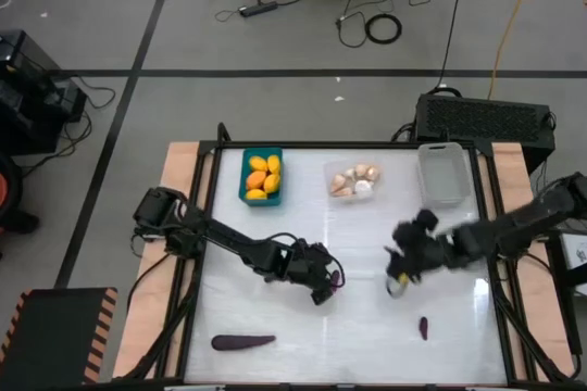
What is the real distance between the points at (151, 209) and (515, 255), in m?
0.861
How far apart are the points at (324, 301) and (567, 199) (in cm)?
57.1
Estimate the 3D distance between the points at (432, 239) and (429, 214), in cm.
7.9
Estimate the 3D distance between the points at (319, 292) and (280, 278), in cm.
13.4
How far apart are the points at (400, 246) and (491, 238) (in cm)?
18.6
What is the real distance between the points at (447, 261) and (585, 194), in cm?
29.6
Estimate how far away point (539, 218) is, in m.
0.650
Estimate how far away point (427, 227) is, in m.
0.843
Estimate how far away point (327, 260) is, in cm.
85.3
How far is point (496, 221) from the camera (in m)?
0.679
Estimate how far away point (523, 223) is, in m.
0.659
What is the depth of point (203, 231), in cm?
67.8
